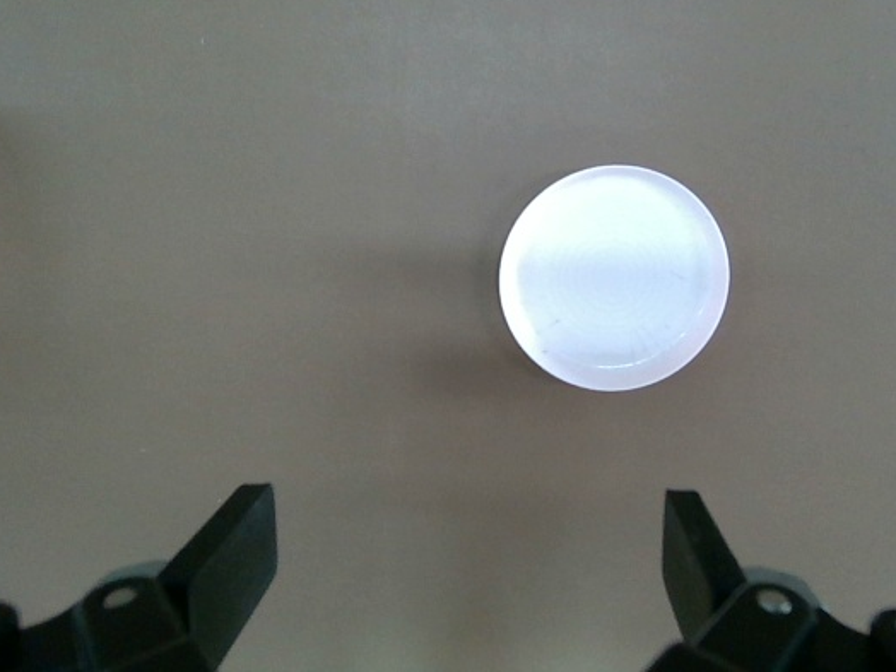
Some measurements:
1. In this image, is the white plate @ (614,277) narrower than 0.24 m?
Yes.
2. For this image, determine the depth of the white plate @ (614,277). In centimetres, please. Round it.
55 cm.
